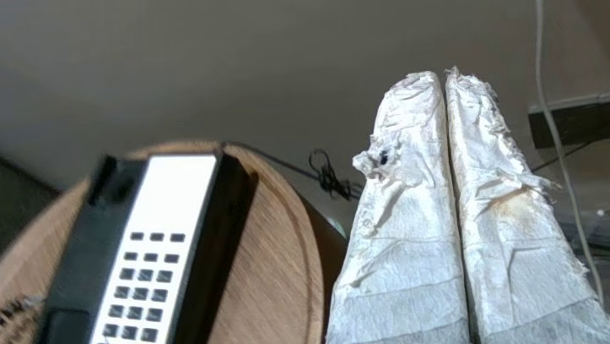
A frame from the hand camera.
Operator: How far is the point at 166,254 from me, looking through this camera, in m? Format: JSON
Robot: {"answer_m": 0.486}
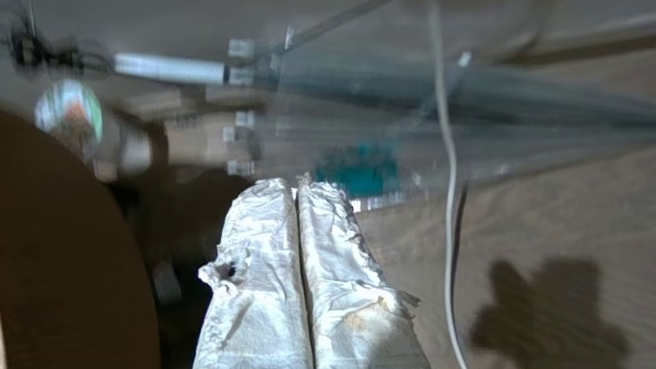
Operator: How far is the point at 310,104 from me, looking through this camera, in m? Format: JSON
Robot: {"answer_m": 0.650}
